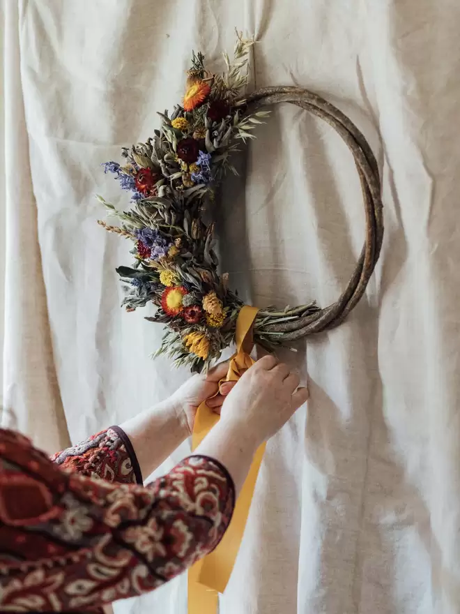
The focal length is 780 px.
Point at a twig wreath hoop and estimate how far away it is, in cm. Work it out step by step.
Pixel: (187, 200)
Opposite edges: (204, 368), (238, 38)
Span in pixels = sqrt((238 - 204)^2 + (368 - 38)^2) = 332 px
Real span ≈ 40.0 cm
Distance = focal length * real span / span in pixels = 780 * 40.0 / 332 = 94.0 cm
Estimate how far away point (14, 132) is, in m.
1.16
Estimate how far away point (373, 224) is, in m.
0.84
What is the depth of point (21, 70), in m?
1.14
